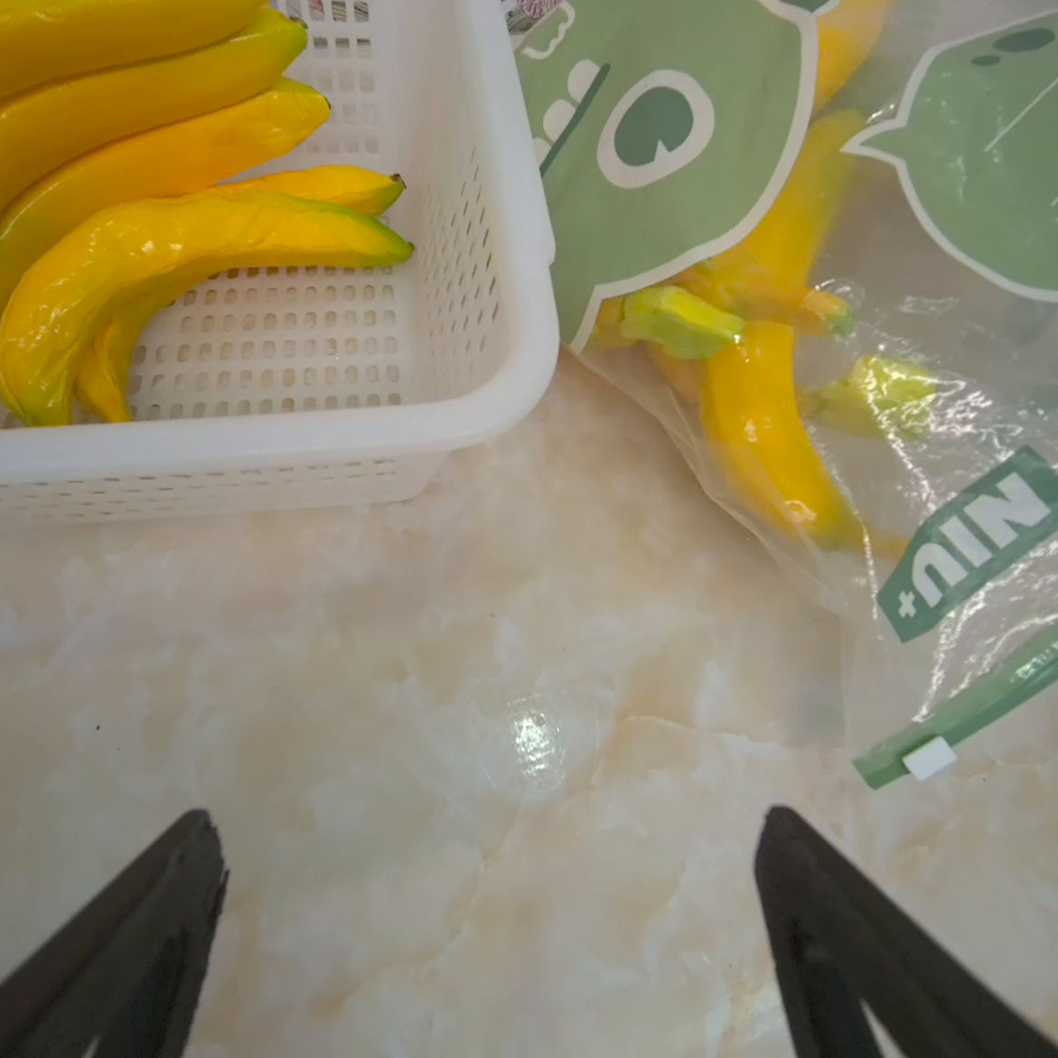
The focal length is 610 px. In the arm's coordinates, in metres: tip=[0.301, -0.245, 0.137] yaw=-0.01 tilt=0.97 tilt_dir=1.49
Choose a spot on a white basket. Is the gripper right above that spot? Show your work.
White basket: at (315, 382)
Where the gripper would land: (455, 851)
Gap right in the picture ~ -0.070 m
Gap up in the picture ~ 0.178 m
Picture right, in the arm's axes = (cos(yaw), sin(yaw)) = (cos(-0.01), sin(-0.01)) = (1.000, -0.010)
Picture up, in the arm's axes = (-sin(yaw), cos(yaw)) = (0.010, 1.000)
Move = gap right * picture right + gap up * picture up = -0.070 * (1.000, -0.010) + 0.178 * (0.010, 1.000) = (-0.068, 0.179) m
Goal = tip + move = (0.301, -0.245) + (-0.068, 0.179) = (0.233, -0.066) m
Length of the move = sqrt((-0.068)**2 + 0.179**2) = 0.191 m
Lined up (within 0.02 m)? 0.191 >= 0.02, so no
